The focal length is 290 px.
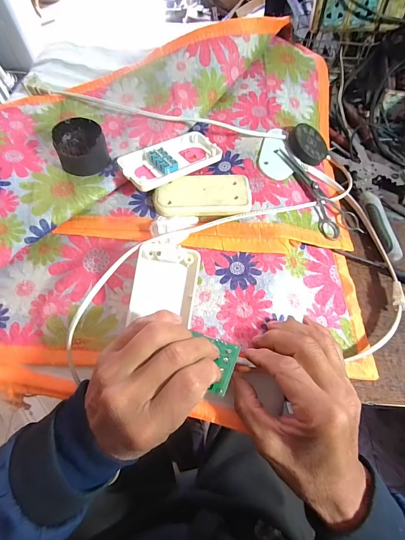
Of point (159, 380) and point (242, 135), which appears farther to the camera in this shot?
point (242, 135)

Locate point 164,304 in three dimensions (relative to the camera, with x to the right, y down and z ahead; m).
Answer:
(-0.037, 0.034, 0.287)

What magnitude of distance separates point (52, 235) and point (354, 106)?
541 mm

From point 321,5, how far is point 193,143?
30.3cm

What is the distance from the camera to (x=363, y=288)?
13.53 inches

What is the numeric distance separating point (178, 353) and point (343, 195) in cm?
32.3

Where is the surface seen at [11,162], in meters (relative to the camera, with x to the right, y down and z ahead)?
(-0.228, -0.128, 0.347)

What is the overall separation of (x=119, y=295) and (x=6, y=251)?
12.4 centimetres

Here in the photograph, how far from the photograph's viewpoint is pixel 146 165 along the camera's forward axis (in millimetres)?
364

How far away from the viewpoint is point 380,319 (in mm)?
326

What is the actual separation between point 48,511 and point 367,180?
1.606 feet

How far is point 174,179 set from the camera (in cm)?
35.8

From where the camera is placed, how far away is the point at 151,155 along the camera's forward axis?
0.362m

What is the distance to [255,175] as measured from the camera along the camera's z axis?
0.373m

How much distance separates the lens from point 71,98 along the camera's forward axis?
0.409 meters

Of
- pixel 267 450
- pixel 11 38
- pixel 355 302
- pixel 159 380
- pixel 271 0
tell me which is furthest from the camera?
pixel 11 38

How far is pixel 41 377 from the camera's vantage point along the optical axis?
274 mm

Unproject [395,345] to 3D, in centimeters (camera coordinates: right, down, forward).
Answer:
(20.6, 8.1, 31.2)

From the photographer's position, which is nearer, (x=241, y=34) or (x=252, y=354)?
(x=252, y=354)

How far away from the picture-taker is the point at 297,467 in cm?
21.8

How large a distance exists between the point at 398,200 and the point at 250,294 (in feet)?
0.905

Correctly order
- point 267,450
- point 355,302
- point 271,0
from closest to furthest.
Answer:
point 267,450 < point 355,302 < point 271,0

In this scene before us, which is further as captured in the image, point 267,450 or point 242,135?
point 242,135
